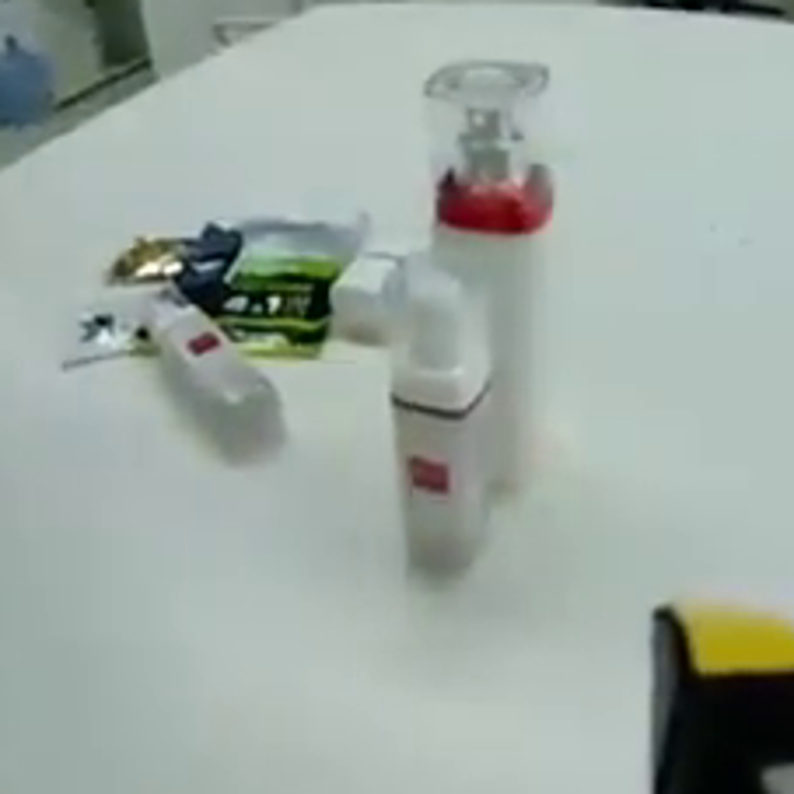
1. gripper aperture needed for the small bottle located at [445, 428]? Round it.
3 cm
2. Estimate the distance from the camera to the small bottle located at [445, 428]. Round it.
22 cm
3. Estimate the true distance between the tall white squeeze tube located at [491, 173] and the small bottle located at [445, 428]. Round it.
8 cm
4. How far is the tall white squeeze tube located at [491, 173] from where the picture was taken? Round it.
23 cm
